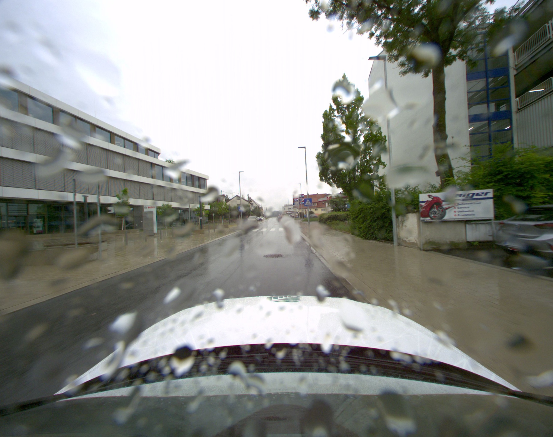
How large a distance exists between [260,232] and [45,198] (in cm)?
2642

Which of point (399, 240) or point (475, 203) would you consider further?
point (399, 240)

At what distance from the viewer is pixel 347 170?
68.5 ft

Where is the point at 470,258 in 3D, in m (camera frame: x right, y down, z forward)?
(5.40, 1.16, 5.87)

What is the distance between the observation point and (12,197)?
2248 centimetres

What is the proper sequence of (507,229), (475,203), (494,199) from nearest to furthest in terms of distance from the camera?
(507,229) < (475,203) < (494,199)

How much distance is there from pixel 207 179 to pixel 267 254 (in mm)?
55640

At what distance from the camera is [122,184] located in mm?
34744

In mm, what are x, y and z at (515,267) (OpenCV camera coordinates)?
(5524, 1153, 4868)

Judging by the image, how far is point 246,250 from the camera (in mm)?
29586

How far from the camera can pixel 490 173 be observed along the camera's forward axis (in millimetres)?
7785

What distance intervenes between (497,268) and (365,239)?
6.26m

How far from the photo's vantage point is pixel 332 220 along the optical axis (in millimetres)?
26098

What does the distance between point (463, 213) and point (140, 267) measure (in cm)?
1095

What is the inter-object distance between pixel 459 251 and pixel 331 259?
4.26m

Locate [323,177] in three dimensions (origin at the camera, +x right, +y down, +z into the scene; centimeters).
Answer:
(455, -412, 2180)

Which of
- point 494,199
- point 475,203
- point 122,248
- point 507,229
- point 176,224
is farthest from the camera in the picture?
point 176,224

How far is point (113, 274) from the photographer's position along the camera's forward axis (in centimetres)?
581

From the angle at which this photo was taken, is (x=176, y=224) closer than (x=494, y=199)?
No

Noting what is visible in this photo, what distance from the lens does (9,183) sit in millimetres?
22647

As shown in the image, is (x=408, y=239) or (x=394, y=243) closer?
(x=408, y=239)

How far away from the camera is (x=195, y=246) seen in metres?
11.1

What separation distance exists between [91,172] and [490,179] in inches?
1656
